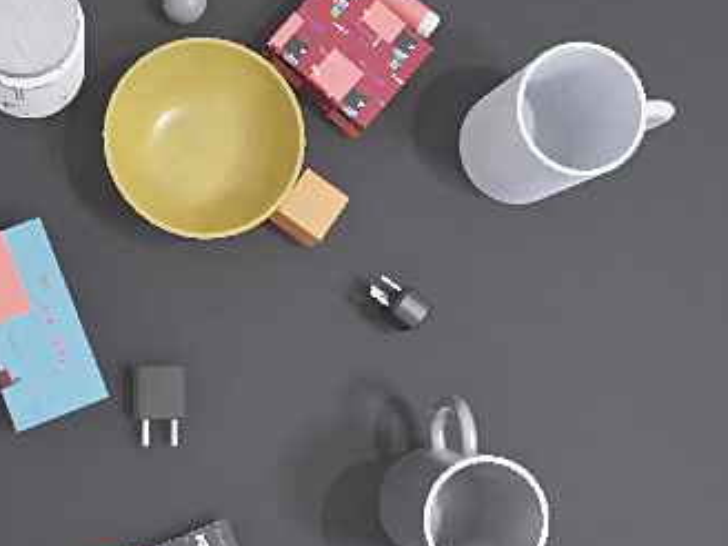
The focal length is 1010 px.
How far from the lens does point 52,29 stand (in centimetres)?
57.5

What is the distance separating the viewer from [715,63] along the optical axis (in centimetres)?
79.3

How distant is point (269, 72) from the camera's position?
65.9 centimetres

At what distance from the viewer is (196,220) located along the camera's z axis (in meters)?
0.66

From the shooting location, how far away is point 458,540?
0.70 m

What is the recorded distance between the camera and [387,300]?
2.277ft

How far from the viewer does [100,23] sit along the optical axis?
678 mm

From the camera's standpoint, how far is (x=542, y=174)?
66.3cm
